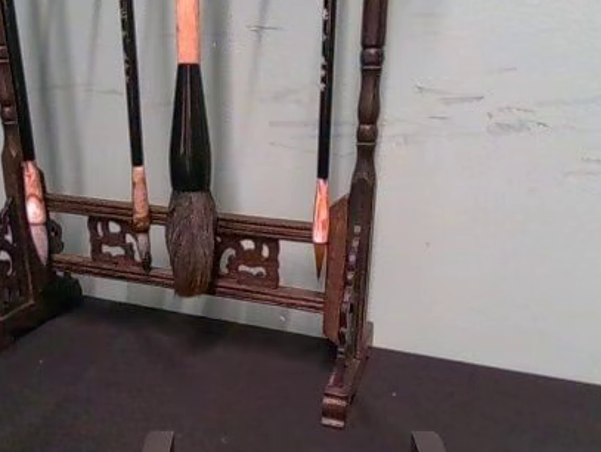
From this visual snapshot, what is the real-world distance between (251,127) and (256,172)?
3.1 centimetres

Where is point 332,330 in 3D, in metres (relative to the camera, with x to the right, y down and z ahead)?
(0.020, 0.064, 0.355)

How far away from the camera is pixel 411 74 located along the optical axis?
1.196 feet

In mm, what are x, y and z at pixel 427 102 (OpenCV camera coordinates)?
(77, -75, 366)

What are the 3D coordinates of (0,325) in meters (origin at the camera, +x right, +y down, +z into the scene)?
(-0.213, 0.071, 0.396)

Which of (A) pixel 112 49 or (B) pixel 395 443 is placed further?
(A) pixel 112 49

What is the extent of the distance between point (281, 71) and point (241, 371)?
0.200m

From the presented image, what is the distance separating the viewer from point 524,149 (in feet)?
1.169

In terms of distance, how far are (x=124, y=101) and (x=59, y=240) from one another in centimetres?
11.7

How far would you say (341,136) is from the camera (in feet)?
1.271

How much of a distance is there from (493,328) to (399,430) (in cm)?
10.7

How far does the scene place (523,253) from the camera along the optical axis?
372 millimetres

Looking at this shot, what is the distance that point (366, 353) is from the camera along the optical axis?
40.4 cm

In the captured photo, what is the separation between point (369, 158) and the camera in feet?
1.082

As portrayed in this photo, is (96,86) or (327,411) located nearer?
(327,411)

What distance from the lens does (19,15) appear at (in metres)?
0.439

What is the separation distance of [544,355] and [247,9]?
0.297m

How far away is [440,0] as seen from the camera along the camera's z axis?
34.8 cm

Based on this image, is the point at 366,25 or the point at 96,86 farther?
the point at 96,86

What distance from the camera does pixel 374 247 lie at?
1.320ft

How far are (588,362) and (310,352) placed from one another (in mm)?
180
